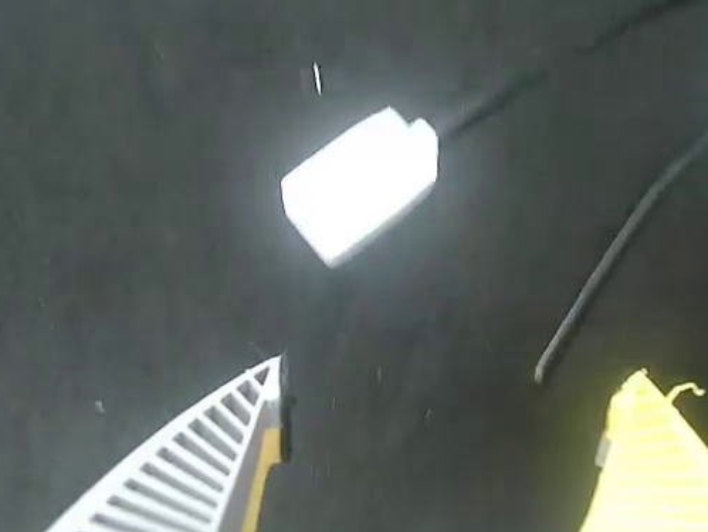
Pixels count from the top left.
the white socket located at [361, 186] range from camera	23 centimetres
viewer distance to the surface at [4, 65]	25 centimetres
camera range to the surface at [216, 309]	23 centimetres
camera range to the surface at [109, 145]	24 centimetres
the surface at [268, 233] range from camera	23 centimetres
